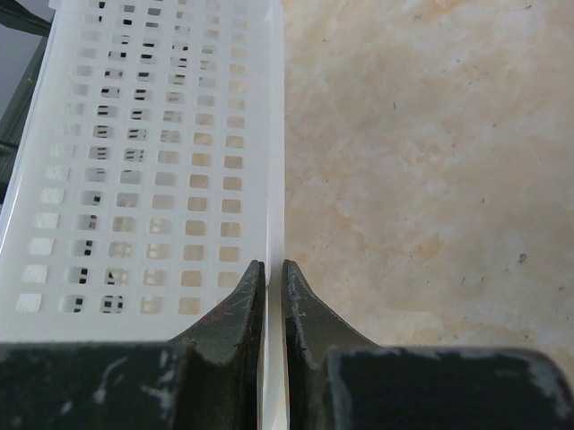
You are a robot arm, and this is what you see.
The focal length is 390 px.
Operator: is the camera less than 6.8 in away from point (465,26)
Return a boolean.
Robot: false
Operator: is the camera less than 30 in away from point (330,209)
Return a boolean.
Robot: true
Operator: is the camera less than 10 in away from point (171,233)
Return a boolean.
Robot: true
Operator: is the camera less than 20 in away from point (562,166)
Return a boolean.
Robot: true
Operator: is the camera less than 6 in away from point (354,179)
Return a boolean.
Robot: false
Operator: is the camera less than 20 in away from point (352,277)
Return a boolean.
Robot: true
